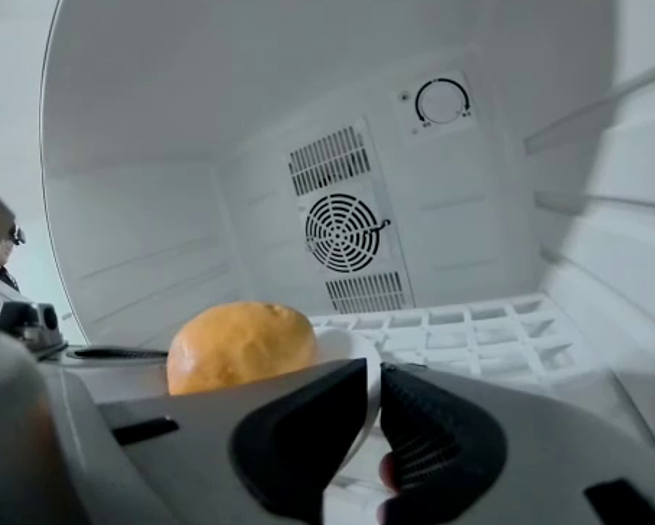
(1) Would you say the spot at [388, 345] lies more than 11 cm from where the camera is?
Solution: yes
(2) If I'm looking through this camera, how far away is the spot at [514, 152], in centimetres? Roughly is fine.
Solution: 12 cm
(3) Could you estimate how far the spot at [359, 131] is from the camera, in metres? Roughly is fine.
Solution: 0.18 m
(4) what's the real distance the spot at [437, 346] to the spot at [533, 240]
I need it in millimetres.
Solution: 117 mm
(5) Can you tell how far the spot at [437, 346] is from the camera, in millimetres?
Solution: 133 mm
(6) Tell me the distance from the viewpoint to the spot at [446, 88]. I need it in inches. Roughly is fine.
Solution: 5 in
